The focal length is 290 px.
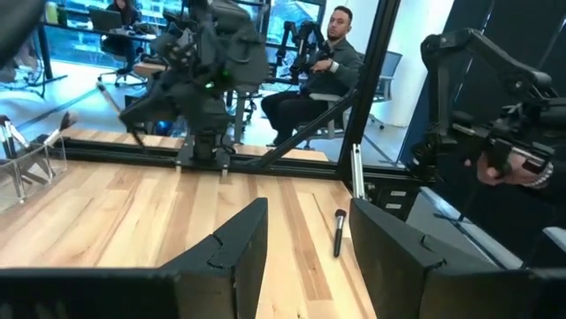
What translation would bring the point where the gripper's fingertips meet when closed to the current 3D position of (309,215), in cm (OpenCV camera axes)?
(4.2, 9.2, 48.9)

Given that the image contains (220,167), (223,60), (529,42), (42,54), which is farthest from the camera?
(42,54)

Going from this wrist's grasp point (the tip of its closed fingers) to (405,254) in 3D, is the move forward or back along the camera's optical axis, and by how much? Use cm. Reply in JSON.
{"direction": "back", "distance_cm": 4.3}

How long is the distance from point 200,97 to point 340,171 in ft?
1.460

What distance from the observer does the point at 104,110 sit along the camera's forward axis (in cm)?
315.6

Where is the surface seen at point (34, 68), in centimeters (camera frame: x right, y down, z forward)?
(-295.3, -109.9, 333.6)

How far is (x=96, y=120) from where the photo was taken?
289.4 centimetres

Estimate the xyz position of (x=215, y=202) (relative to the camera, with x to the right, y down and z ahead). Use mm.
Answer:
(-141, 82, 583)

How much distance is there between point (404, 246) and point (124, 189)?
61.6 cm

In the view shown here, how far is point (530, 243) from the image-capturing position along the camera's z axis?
182.1cm

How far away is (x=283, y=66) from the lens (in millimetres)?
2535

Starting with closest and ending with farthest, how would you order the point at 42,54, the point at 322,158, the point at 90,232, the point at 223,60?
the point at 223,60 → the point at 90,232 → the point at 322,158 → the point at 42,54

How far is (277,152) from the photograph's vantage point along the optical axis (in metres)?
0.709

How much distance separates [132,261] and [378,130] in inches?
155.94

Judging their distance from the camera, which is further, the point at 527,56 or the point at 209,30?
the point at 527,56

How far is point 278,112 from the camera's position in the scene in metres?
2.161

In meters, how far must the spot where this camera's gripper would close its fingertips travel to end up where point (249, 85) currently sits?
0.330

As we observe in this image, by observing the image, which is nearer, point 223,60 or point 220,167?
point 223,60

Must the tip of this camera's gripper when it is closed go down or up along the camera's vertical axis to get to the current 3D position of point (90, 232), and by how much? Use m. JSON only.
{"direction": "down", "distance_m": 0.093}

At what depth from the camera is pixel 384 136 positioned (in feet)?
12.763

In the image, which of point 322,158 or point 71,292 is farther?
point 322,158

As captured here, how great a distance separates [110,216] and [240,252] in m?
0.524

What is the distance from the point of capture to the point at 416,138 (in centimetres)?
296.5

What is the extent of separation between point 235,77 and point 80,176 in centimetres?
43.0

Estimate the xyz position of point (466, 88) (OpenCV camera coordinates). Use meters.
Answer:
(1.491, -0.606, 2.328)

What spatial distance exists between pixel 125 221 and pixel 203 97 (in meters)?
0.258

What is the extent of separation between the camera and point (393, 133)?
4005mm
